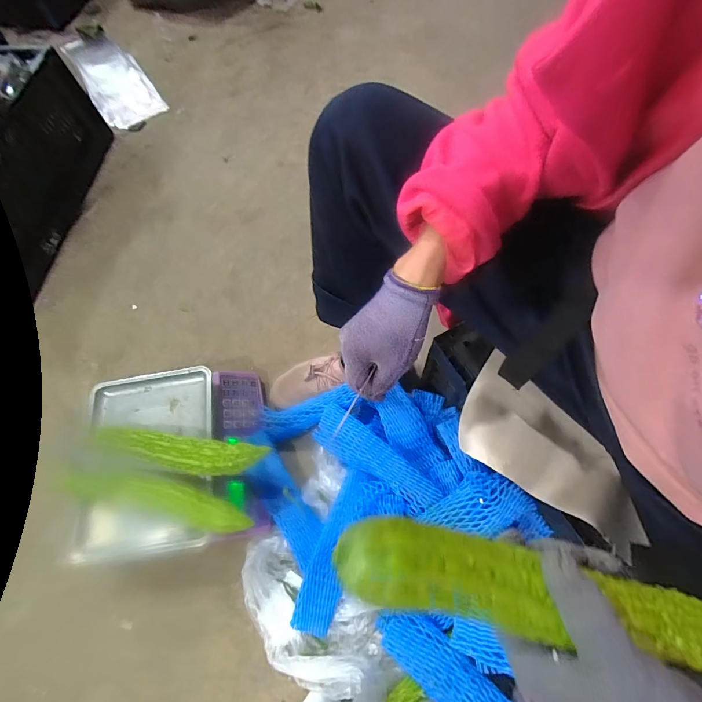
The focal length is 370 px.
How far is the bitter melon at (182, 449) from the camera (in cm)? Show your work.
Edge pixels: (94, 437), (261, 460)
True size: about 25.4 cm
Size in pixels = sqrt((261 - 94)^2 + (460 - 437)^2) = 169 px
Depth = focal length * true size / size in pixels = 370 * 25.4 / 169 = 55.6 cm
